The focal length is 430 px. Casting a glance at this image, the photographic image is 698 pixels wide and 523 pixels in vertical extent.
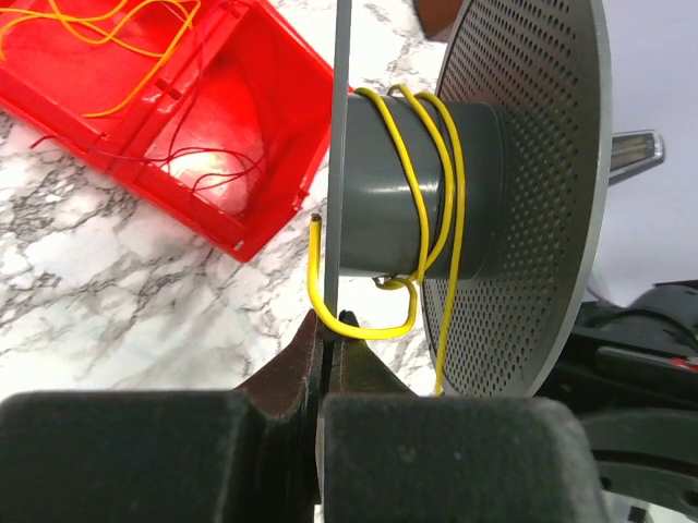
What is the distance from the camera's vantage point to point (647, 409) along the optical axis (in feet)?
0.58

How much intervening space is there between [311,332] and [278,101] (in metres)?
0.34

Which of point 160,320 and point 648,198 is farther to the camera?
point 648,198

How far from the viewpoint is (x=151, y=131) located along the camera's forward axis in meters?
0.28

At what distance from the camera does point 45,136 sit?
27.6cm

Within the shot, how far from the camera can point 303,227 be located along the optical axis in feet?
1.41

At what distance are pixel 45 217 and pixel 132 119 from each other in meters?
0.10

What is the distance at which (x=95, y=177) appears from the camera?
31.8 cm

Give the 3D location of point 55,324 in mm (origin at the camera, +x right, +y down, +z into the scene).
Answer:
(-205, 40, 292)

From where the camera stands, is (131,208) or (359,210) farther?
(131,208)

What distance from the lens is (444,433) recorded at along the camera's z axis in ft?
0.10

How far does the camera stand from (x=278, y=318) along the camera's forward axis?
0.40 m

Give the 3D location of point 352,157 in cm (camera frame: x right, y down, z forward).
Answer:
(0.0, -3.9, 15.3)

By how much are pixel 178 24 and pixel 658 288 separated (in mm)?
428

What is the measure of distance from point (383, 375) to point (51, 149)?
32.6cm

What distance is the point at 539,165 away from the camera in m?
0.14

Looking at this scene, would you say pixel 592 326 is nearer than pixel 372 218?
No

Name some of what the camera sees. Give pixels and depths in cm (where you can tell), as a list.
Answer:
- red bin [208,120]: 37.6 cm
- spool [376,185]: 15.8 cm
- yellow cable [447,185]
